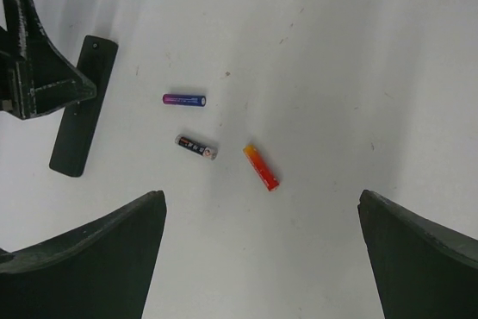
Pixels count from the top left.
1. What's the fingertip-to-target distance if the target is the dark battery @ (209, 152) (mm)?
159
2. Can you see if the blue-purple battery @ (169, 98) is left of the fingertips? (Y/N)
Y
3. If the hand keeps moving straight where it points, how far until the fingertips are level with the blue-purple battery @ (169, 98) (mm)?
164
